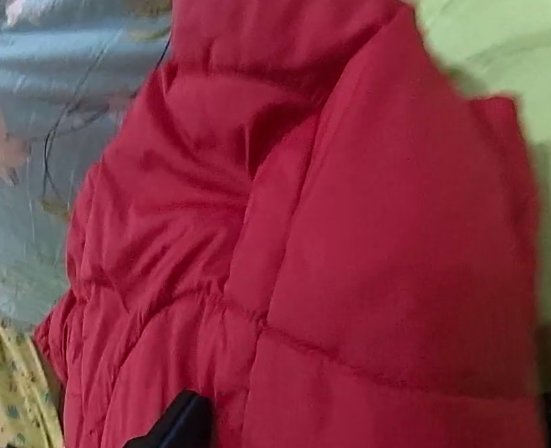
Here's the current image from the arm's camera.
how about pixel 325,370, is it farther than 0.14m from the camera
no
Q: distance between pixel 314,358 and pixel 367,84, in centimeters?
6cm
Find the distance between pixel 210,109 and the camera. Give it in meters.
0.14m
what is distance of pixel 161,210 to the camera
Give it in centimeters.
16cm
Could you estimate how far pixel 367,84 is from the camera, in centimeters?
9cm
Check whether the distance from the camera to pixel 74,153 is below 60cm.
yes
